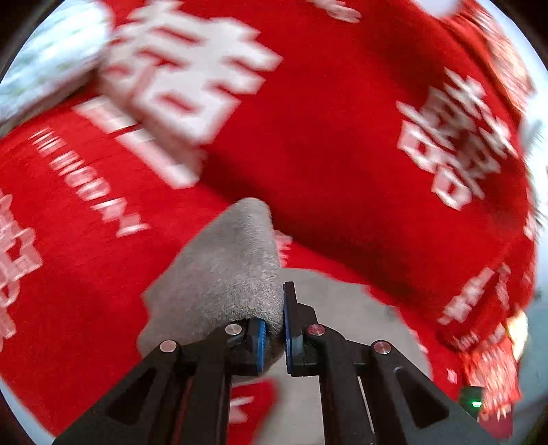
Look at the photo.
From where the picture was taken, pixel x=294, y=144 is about 25.3cm away.
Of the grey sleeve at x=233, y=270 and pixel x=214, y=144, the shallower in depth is the grey sleeve at x=233, y=270.
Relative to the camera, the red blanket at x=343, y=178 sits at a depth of 26.2cm.
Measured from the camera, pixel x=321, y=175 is 26.4cm away.
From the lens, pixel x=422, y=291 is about 35.4cm away.
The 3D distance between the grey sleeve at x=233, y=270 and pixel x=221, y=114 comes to 22.4cm.
